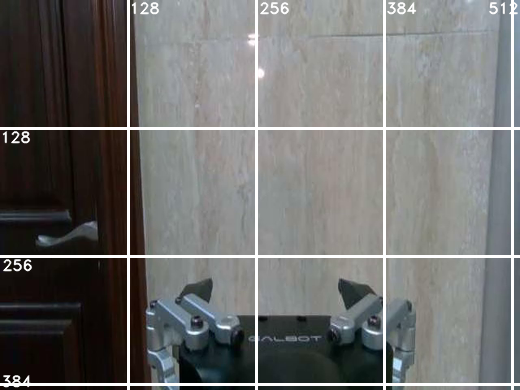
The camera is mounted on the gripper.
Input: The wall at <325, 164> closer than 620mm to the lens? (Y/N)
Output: Y
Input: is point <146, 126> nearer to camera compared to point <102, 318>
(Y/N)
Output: Y
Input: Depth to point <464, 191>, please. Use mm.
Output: 374mm
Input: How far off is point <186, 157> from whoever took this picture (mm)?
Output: 386mm
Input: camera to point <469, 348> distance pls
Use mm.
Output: 388mm
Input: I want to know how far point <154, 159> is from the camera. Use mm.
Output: 388mm
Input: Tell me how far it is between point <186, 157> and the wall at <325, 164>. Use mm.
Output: 201mm
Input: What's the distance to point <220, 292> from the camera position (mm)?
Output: 398mm
